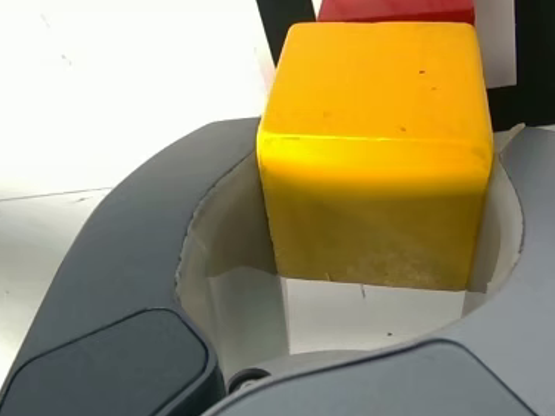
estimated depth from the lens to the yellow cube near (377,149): 4 inches
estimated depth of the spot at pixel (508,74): 7 inches
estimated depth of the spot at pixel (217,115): 9 inches
